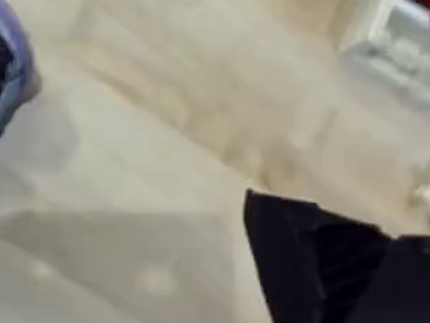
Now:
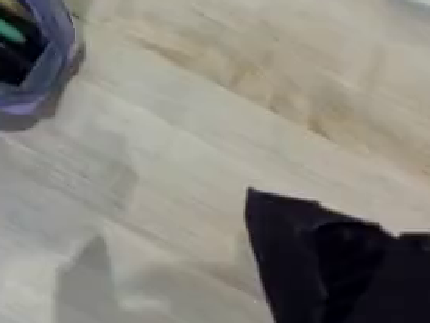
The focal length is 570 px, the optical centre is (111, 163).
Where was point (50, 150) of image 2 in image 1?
out of view
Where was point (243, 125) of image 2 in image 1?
[194, 175]
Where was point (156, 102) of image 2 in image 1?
[107, 141]
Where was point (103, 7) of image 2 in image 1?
[58, 27]
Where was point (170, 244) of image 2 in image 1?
[109, 296]
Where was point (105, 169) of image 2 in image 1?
[45, 210]
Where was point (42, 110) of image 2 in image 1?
out of view
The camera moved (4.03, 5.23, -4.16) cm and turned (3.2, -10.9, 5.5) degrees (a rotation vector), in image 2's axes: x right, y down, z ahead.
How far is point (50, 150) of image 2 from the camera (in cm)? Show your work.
Same point in image 1: out of view, so can't triangulate
Depth by eye: about 45.3 cm
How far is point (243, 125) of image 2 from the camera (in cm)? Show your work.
Same point in image 1: (194, 175)
Lens distortion: small
With the camera's turn undone = (194, 175) rotated by (-3.2, 10.9, -5.5) degrees = (312, 194)
Parallax in x = 312 - 243 = 69 px
Pixels from centre = 312 - 111 = 201 px
Depth = (focal length * move right - pixels from centre * move ahead) / parallax = (570 * 4.03 - 201 * (-4.16)) / 69 = (2297.1 - (-836.16)) / 69 = 3133.26 / 69 = 45.4 cm
